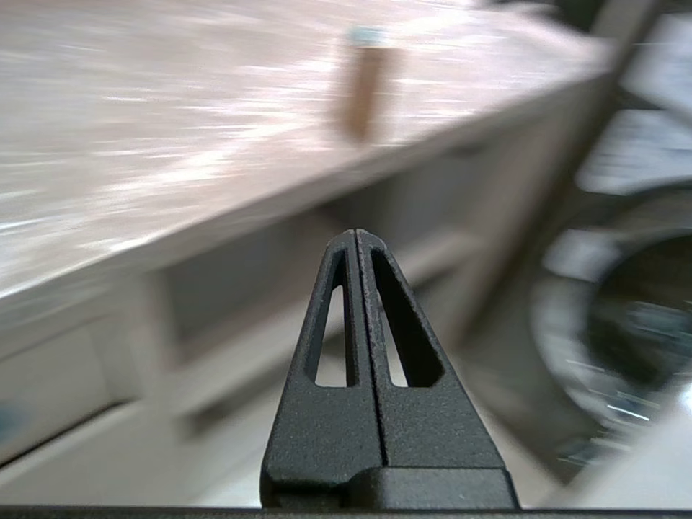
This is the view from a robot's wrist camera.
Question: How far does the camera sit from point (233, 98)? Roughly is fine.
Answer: Depth: 56 cm.

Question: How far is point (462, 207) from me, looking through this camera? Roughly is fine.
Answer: I'd estimate 106 cm.

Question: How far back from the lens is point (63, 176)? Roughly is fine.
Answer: Roughly 42 cm.

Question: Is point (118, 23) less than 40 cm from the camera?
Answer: no

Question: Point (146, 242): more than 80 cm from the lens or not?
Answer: no

